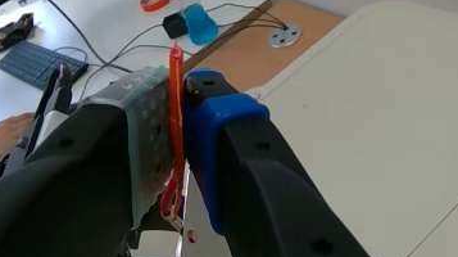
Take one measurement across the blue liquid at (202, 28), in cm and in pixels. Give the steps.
True span ~ 9.4 cm
Endpoints: (194, 4), (207, 43)
Span in the image = sqrt((207 - 194)**2 + (43 - 4)**2) = 41 px
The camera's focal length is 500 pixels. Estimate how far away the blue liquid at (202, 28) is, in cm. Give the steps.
Distance from the camera = focal length * true span / span in the image = 500 * 9.4 / 41 = 114.6 cm
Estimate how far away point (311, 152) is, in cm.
52.0
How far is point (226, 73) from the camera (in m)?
1.062
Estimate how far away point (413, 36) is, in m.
0.589
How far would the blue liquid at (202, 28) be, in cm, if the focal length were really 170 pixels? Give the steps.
Distance from the camera = focal length * true span / span in the image = 170 * 9.4 / 41 = 39.0 cm
